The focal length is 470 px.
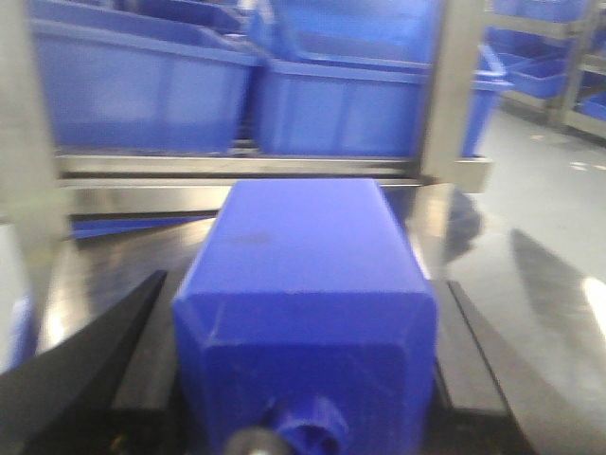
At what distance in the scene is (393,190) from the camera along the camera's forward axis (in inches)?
31.69

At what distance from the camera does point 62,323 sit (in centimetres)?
48.3

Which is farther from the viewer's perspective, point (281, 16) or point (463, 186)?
point (463, 186)

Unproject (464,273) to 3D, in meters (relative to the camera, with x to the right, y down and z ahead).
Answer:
(0.216, 0.082, 0.582)

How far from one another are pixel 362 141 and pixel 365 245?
76.5 cm

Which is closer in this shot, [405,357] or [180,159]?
[405,357]

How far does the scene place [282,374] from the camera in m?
0.076

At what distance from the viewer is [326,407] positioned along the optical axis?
77 millimetres

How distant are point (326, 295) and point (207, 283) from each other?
2.0cm

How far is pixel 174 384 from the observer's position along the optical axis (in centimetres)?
8.1

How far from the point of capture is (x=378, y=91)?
2.636 feet

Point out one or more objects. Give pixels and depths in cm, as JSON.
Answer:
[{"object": "small round knob", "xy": [309, 427], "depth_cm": 7.5}]

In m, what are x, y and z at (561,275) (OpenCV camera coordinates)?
(0.332, 0.084, 0.578)

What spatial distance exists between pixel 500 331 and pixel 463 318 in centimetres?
44.7

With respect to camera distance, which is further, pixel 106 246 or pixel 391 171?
pixel 391 171

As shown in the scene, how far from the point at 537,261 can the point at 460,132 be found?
27.7 cm

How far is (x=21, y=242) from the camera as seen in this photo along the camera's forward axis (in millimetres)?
596

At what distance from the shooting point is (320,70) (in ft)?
2.442
